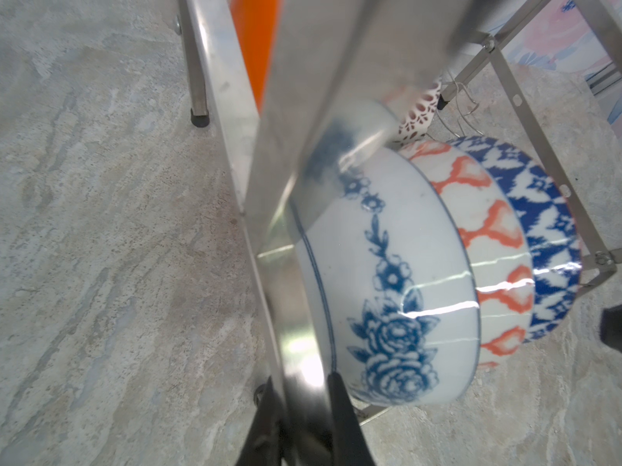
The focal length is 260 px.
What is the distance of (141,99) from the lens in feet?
0.749

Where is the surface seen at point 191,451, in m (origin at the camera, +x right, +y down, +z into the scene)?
(-0.078, 0.134, 0.166)

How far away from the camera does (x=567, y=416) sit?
27.7cm

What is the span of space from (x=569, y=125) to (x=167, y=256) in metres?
0.647

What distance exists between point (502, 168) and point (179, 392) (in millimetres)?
219

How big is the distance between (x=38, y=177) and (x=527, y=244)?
29.3 cm

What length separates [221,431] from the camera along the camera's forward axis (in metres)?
0.175

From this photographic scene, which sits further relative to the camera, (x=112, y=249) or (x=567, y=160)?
(x=567, y=160)

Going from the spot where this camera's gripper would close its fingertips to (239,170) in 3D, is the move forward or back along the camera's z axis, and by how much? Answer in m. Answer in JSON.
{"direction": "back", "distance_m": 0.019}

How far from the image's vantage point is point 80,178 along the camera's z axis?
0.634 ft

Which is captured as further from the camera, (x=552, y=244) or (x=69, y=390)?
(x=69, y=390)

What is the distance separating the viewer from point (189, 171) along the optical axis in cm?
22.3

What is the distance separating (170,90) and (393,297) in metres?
0.264

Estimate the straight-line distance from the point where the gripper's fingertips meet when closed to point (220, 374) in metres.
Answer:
0.119

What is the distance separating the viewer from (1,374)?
0.147 meters

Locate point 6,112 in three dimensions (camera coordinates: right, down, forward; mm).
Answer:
(-229, -85, 190)

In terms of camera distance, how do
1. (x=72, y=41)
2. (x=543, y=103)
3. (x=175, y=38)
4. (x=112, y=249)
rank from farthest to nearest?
(x=543, y=103) > (x=175, y=38) > (x=72, y=41) > (x=112, y=249)

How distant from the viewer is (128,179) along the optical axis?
20.5 cm

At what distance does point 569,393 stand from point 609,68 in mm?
629

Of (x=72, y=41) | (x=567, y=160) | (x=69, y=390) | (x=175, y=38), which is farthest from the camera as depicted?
(x=567, y=160)

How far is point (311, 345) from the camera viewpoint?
6.5 cm

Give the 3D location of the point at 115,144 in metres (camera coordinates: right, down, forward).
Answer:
(-0.160, -0.067, 0.210)

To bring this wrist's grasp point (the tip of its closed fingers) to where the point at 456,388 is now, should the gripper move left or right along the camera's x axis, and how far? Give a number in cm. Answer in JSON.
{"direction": "right", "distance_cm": 5.5}

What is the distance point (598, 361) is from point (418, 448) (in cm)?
27.2

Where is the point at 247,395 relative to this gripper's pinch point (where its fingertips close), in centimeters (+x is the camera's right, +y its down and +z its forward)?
(-4.2, 5.8, 9.4)

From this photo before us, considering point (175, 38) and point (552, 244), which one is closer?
point (552, 244)

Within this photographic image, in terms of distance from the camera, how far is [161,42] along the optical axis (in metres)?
0.253
